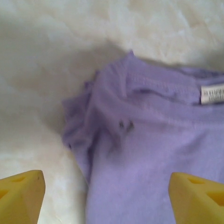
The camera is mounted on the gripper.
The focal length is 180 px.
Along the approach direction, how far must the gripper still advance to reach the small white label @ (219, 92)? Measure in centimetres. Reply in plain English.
The forward offset of the small white label @ (219, 92) from the gripper's fingertips along the gripper's axis is 10.5 centimetres.

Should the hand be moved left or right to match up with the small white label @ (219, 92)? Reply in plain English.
The lateral correction needed for the small white label @ (219, 92) is to the right.

